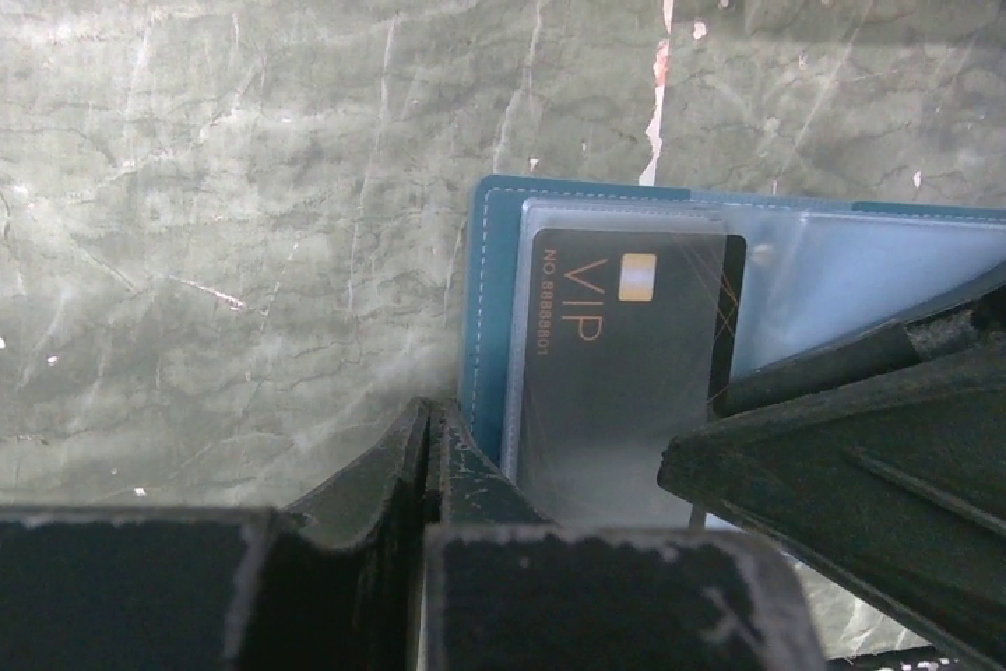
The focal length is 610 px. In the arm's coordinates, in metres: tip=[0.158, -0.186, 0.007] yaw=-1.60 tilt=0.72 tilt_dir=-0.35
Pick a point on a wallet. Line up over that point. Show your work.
Wallet: pixel (488, 308)
Where the gripper would land: (428, 405)
Error right in the image: about 0.013 m
Error up in the image: about 0.024 m
Image right, in the arm's axes = (cos(yaw), sin(yaw)) = (cos(-1.60), sin(-1.60)) = (-0.029, -1.000)
Image up, in the arm's axes = (-sin(yaw), cos(yaw)) = (1.000, -0.029)
Move = error right * image right + error up * image up = 0.013 * (-0.029, -1.000) + 0.024 * (1.000, -0.029) = (0.024, -0.014) m
Goal = tip + move = (0.158, -0.186) + (0.024, -0.014) = (0.182, -0.200) m
Distance to move = sqrt(0.024^2 + (-0.014)^2) = 0.028 m
Lined up already (within 0.02 m)? 0.028 >= 0.02, so no
